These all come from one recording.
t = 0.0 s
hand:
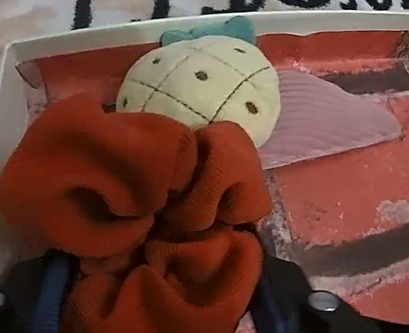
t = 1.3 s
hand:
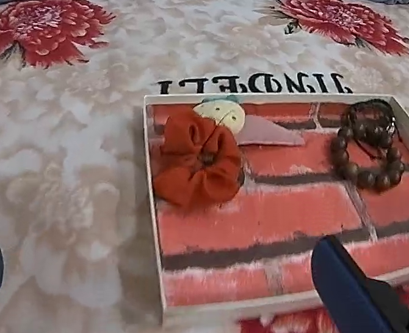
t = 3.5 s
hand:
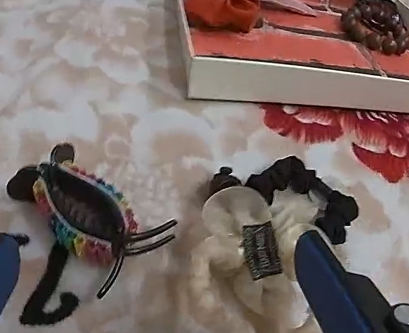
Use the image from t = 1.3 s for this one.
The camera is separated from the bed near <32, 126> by 0.39 meters.
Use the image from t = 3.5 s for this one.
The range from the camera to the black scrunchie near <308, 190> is 0.23 meters.
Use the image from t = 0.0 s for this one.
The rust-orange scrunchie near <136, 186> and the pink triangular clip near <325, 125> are 0.09 meters apart.
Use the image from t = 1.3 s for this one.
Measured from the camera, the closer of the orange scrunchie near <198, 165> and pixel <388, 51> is the orange scrunchie near <198, 165>.
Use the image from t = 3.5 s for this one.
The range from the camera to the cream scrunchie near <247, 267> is 0.17 meters.
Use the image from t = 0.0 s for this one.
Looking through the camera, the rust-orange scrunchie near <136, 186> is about 0.09 meters away.
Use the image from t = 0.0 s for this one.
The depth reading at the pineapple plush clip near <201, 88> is 0.12 meters.
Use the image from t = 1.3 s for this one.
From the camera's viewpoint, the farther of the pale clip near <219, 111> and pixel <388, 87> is pixel <388, 87>.
